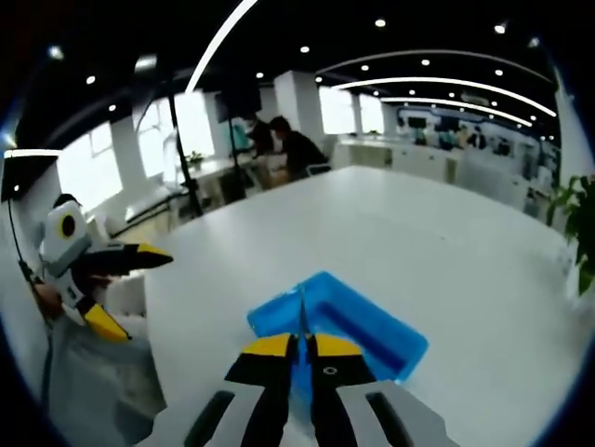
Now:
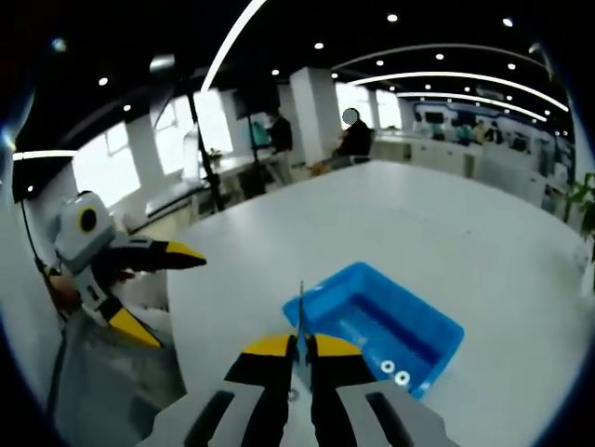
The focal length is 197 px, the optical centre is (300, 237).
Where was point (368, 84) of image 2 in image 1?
[352, 88]
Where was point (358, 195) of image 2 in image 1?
[333, 201]
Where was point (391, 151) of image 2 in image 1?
[372, 156]
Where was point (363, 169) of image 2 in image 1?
[342, 174]
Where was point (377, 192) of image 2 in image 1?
[352, 198]
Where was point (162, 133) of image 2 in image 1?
[144, 135]
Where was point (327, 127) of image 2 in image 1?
[309, 130]
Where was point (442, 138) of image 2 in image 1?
[425, 143]
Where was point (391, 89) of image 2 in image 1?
[375, 94]
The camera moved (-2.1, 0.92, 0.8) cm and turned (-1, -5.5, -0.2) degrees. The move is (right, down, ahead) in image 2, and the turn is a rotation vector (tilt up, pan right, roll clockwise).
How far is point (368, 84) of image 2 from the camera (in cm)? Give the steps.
In image 1: (352, 88)
Lens distortion: too large to triangulate
Depth by eye ≈ 384.4 cm
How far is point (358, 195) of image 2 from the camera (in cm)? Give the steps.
In image 1: (333, 201)
Lens distortion: small
Without the rotation = (333, 201) rotated by (1, 5.5, 0.2) degrees = (353, 197)
Shift in x = 353 - 358 = -5 px, too small to triangulate
Depth by eye ≈ 60.9 cm
